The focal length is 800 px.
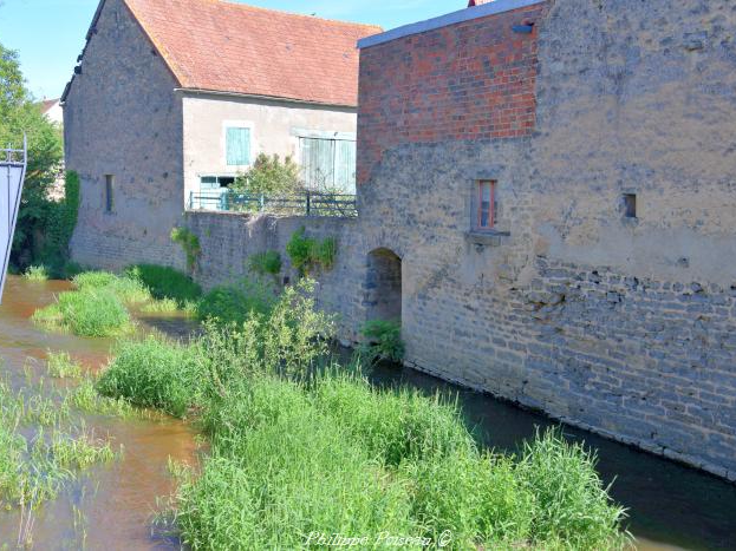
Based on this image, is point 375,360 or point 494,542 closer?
point 494,542

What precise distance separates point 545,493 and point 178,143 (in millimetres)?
14853

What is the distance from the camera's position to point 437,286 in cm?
1218

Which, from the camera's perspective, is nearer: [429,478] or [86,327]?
[429,478]

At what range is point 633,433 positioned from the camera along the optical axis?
9017 millimetres

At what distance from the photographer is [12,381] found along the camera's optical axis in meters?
11.0

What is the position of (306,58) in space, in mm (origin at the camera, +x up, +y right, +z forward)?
(6026, -1702, 22179)

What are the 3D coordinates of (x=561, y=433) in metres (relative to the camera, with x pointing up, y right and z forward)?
(-1.86, 2.28, 9.39)

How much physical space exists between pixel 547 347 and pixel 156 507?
17.4 ft

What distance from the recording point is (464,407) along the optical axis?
10.5 meters

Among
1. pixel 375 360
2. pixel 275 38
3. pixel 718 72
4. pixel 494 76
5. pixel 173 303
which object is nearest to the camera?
pixel 718 72

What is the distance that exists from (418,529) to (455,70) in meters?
7.40

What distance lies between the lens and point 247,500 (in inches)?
244

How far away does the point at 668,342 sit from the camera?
28.3 feet

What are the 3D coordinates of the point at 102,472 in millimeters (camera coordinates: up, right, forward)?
(-1960, -2640, 7975)

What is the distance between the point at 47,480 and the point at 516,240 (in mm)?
6368

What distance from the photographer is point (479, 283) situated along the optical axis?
1134cm

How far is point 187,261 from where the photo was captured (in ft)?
63.3

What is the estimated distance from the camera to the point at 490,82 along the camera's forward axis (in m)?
11.0

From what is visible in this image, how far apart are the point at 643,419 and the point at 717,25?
14.0ft

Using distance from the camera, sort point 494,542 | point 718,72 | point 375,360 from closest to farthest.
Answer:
point 494,542, point 718,72, point 375,360

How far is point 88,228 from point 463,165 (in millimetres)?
15511

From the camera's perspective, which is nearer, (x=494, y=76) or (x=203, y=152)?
(x=494, y=76)
